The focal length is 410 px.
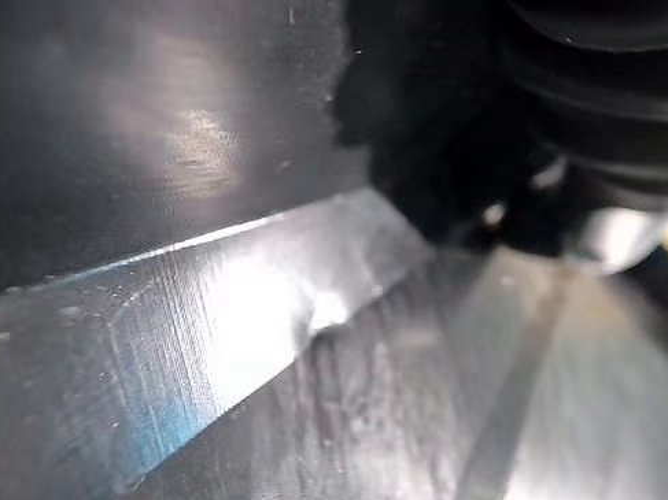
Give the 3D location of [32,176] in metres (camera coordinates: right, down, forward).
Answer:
(-0.032, -0.008, 0.044)

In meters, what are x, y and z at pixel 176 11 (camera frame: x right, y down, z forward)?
(-0.015, -0.022, 0.040)

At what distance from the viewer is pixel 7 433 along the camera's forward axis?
0.134 ft

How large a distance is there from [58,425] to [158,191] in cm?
3.0

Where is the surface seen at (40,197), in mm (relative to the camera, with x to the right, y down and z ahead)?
(-32, -6, 46)

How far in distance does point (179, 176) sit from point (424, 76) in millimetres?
42

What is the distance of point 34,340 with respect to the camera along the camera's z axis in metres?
0.046

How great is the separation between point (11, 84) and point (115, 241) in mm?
23

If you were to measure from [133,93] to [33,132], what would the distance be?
0.011 metres

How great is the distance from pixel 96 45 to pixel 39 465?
42mm

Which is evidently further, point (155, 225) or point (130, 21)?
point (155, 225)

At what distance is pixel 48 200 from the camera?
4.7 cm

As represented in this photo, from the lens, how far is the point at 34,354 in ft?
0.149

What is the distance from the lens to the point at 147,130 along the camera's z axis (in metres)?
0.050

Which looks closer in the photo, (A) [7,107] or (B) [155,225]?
(A) [7,107]

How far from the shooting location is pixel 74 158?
46 millimetres

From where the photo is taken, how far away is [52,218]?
0.160 ft

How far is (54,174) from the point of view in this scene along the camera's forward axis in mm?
45

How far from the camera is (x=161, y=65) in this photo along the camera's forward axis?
0.045 metres
